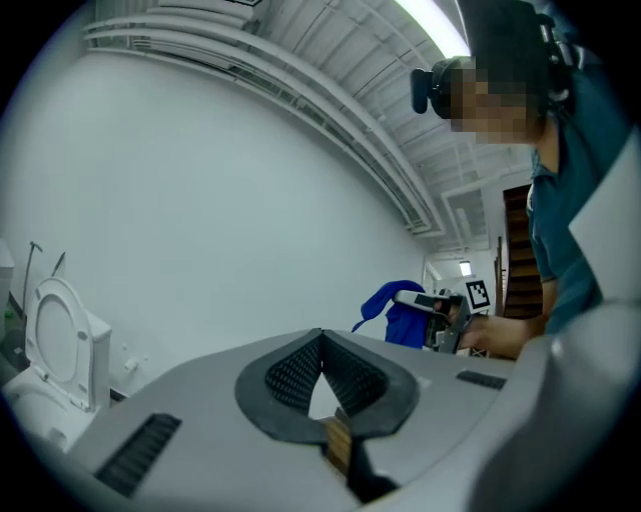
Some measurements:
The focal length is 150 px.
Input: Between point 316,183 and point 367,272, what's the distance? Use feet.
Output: About 3.2 feet apart.
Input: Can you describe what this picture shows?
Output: A fisheye view from a gripper shows a white-walled room with a toilet on the left, pipes along the ceiling, and a person in a teal shirt and headgear on the right holding a device with blue cloth at it.
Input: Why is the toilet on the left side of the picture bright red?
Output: It isn't red; it's white
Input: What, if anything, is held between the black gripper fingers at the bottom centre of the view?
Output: Nothing, it's empty
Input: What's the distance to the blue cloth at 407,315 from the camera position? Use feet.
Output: The camera is 0.9 feet from the blue cloth at 407,315.
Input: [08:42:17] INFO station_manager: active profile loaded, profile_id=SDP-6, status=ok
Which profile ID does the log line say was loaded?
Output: The log line says the loaded profile ID was SDP-6.
